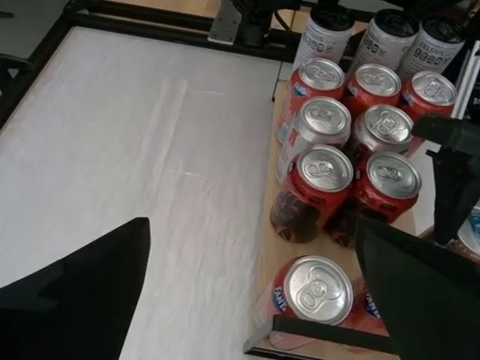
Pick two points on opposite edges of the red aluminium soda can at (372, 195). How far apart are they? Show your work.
True size ≈ 12.1 cm
Edges: (328, 231), (411, 165)
Size in pixels = √((411 − 328)² + (231 − 165)²) = 106 px
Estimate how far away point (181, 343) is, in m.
0.398
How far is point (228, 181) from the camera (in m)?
0.519
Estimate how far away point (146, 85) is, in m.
0.614
